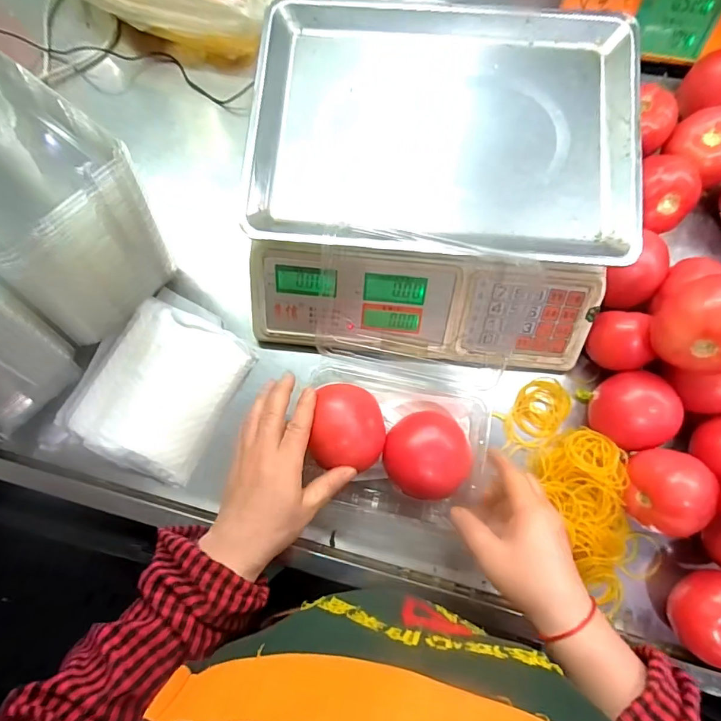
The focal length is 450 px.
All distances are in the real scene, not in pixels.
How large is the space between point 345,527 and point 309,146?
0.364 m

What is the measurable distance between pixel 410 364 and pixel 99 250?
0.984 feet

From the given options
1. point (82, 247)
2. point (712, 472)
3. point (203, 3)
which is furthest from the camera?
point (203, 3)

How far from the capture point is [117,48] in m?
0.565

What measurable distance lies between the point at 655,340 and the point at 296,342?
1.096ft

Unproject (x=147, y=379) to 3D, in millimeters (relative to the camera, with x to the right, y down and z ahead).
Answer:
(-214, 20, 450)

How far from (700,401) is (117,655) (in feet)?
1.726

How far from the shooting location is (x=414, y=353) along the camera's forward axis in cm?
46.6

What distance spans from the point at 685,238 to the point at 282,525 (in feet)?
1.711

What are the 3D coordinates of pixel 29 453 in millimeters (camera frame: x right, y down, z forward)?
(-354, 100, 469)

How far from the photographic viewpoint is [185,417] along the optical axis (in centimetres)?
44.9

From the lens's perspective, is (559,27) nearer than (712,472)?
No

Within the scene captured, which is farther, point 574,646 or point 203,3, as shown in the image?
point 203,3

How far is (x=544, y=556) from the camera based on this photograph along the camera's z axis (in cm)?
32.3

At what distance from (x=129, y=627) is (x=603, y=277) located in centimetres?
47.7

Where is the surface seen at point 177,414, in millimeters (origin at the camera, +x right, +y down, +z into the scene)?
(-184, 55, 447)

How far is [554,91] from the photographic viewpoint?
0.439 m

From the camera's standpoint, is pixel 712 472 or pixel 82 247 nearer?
pixel 82 247

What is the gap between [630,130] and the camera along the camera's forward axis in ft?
1.360

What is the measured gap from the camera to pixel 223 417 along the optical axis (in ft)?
1.542

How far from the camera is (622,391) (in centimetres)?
43.6

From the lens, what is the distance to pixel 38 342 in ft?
1.280

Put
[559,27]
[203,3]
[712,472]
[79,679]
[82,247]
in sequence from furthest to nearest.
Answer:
[203,3], [559,27], [712,472], [82,247], [79,679]
